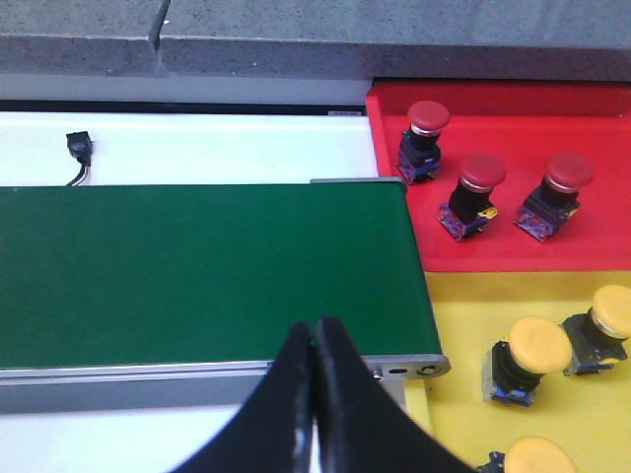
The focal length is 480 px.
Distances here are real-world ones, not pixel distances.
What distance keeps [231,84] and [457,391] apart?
378 millimetres

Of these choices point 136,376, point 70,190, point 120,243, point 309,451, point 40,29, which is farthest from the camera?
point 40,29

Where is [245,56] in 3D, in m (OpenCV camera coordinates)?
(-0.067, -0.168, 0.485)

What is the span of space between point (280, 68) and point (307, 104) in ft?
0.222

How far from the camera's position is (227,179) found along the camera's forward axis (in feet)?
1.595

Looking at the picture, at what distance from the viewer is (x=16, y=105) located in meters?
0.536

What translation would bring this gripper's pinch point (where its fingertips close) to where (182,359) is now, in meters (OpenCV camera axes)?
(-0.082, 0.049, 0.179)

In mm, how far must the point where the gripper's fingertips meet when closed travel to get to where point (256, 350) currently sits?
193

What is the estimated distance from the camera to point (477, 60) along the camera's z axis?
0.495 m

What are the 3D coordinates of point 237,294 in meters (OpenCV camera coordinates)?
(-0.051, 0.046, 0.325)

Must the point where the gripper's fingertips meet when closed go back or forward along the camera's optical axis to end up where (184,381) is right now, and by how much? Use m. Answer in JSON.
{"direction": "forward", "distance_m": 0.188}

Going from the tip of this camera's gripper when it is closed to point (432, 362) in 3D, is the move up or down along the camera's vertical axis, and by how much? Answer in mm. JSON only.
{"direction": "down", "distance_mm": 52}

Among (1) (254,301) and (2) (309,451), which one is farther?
(1) (254,301)

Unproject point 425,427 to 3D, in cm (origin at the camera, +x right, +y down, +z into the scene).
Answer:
(7.2, 12.9, 31.2)

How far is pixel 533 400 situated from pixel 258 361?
189 millimetres

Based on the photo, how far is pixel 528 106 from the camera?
21.56 inches

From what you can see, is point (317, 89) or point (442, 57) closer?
point (442, 57)

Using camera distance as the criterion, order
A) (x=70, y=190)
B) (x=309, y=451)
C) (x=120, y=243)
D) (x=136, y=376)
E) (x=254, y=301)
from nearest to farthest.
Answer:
(x=309, y=451) < (x=136, y=376) < (x=254, y=301) < (x=120, y=243) < (x=70, y=190)

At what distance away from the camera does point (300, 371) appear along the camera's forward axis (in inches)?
3.43

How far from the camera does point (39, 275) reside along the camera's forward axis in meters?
0.328

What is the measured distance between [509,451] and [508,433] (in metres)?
0.084

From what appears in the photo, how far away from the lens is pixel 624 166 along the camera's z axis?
0.512 metres

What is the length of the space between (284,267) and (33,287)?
0.165m

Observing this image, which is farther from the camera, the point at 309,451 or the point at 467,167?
the point at 467,167

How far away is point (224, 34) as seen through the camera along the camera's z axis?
47.4 cm

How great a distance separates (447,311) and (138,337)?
9.34 inches

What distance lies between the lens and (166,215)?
1.195ft
